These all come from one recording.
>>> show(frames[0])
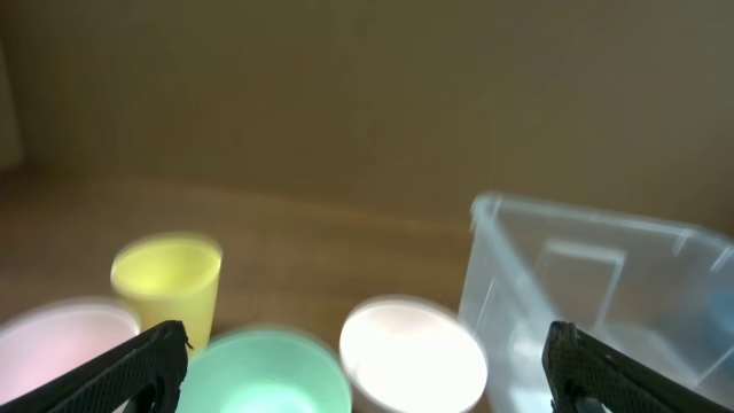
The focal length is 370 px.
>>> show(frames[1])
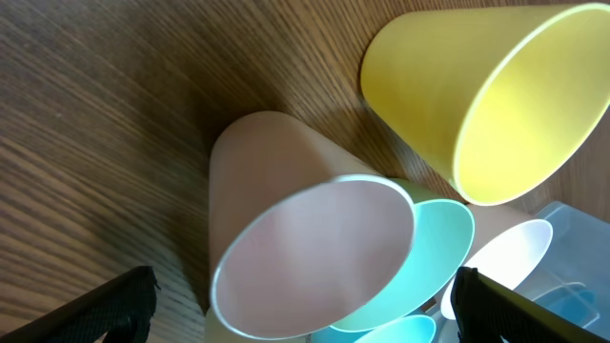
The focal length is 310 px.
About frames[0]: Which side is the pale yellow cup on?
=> Left.
